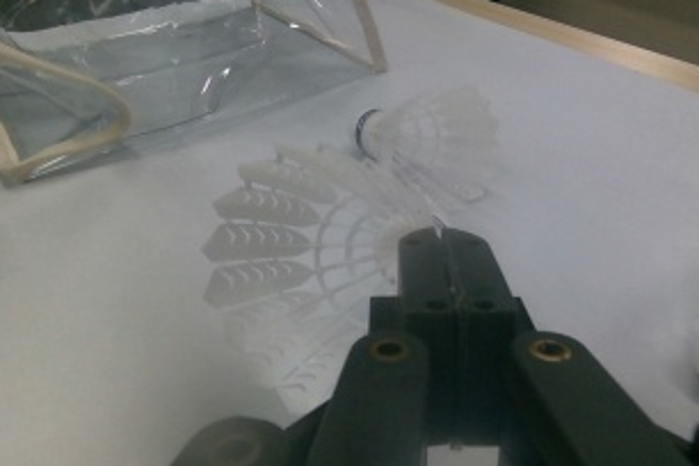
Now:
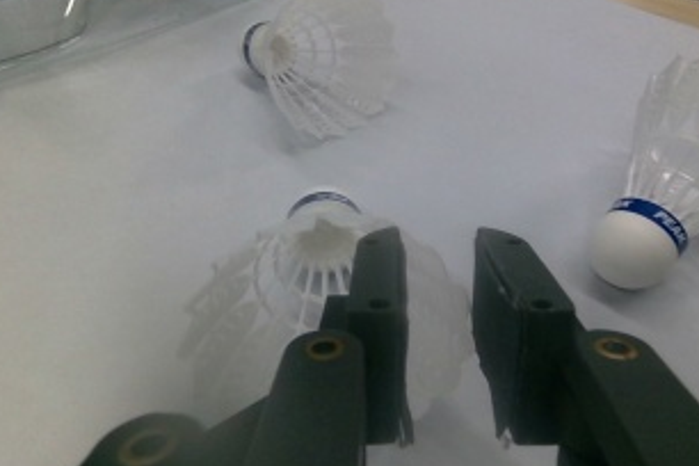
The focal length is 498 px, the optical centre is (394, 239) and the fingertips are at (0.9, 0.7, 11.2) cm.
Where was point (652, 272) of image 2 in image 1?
out of view
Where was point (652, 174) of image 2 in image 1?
out of view
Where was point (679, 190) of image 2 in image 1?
out of view
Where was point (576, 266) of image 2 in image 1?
[678, 367]
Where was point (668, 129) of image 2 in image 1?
out of view
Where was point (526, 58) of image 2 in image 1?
[618, 151]
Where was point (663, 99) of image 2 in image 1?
out of view
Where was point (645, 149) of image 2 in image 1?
out of view
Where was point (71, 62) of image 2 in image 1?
[201, 134]
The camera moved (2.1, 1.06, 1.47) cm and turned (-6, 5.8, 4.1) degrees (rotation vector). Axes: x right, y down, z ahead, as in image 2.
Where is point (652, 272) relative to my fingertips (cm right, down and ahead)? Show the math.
In image 1: out of view, so can't triangulate
Depth ~ 14.9 cm
Right of the camera = (x - centre x) * depth / focal length = (652 - 394) * 14.9 / 498 = 7.7 cm
Down from the camera = (y - centre y) * depth / focal length = (272 - 239) * 14.9 / 498 = 1.0 cm
Offset = (right, down, depth) - fingertips = (7.7, 1.0, 14.9) - (0.9, 0.7, 11.2) = (6.8, 0.3, 3.7) cm
Between the fingers? no
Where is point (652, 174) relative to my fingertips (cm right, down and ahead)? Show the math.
In image 1: out of view, so can't triangulate
Depth ~ 15.9 cm
Right of the camera = (x - centre x) * depth / focal length = (652 - 394) * 15.9 / 498 = 8.2 cm
Down from the camera = (y - centre y) * depth / focal length = (174 - 239) * 15.9 / 498 = -2.1 cm
Offset = (right, down, depth) - fingertips = (8.2, -2.1, 15.9) - (0.9, 0.7, 11.2) = (7.3, -2.8, 4.7) cm
Between the fingers? no
